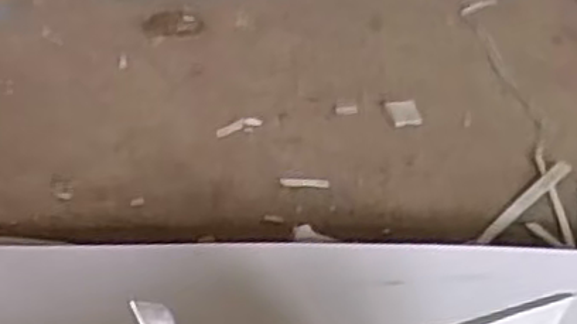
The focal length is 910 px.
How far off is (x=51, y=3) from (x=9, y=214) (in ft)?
1.573

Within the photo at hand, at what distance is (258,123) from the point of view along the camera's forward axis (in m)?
1.267

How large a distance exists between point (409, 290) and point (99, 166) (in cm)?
44.7

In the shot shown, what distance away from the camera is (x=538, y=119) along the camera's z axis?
4.354ft

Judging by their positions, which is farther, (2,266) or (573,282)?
(573,282)

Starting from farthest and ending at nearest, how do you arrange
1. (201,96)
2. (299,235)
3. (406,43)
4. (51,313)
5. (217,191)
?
(406,43) > (201,96) > (217,191) > (299,235) > (51,313)

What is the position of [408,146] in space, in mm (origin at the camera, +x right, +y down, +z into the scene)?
(157, -22, 1254)

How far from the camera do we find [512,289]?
0.944 m

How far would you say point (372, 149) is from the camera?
49.00 inches

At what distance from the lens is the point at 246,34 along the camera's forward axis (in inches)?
56.63

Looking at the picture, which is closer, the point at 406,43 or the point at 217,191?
the point at 217,191

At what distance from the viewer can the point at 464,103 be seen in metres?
1.328

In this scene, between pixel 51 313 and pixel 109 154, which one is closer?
pixel 51 313

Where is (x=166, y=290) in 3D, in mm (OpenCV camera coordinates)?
(-117, 122, 862)

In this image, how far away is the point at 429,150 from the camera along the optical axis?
1250 mm

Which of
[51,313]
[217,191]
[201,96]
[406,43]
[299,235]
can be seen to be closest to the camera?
[51,313]

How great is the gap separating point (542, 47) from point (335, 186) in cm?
45.9

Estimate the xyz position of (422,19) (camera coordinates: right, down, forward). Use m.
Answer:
(0.212, -0.231, 1.493)

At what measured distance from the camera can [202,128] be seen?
4.079 feet

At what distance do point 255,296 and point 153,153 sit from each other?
1.223ft

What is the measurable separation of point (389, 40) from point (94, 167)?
0.540 meters

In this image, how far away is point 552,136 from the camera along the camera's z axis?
51.28 inches

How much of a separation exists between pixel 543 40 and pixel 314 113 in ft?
1.303
